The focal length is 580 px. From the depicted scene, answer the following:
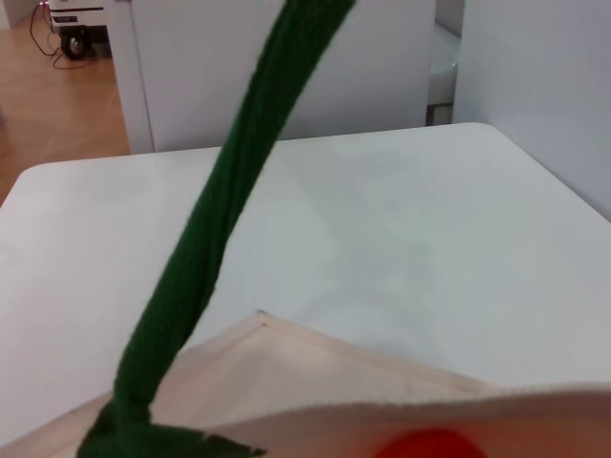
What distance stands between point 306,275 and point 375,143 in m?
0.27

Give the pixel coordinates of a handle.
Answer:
[206, 249]

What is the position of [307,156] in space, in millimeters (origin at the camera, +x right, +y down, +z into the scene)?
(-5, -85, 659)

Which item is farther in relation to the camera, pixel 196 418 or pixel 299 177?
pixel 299 177

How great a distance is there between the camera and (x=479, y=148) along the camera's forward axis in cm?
66.4

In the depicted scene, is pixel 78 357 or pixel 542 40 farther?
pixel 542 40

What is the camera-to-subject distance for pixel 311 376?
1.200 ft

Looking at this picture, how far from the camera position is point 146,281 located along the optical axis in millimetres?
469

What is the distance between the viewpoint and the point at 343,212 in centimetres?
54.8

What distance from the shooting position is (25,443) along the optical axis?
1.091 ft

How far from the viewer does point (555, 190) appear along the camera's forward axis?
0.57m

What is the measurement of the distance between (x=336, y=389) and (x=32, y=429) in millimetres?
181

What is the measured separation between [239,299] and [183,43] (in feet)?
1.14

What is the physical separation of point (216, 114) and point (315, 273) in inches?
12.53

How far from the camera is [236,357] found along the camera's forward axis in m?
0.38

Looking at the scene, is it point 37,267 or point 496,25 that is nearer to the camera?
point 37,267

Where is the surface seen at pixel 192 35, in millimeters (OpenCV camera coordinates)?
(-133, -217, 650)

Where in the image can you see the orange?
(430,447)

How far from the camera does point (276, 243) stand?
0.50m
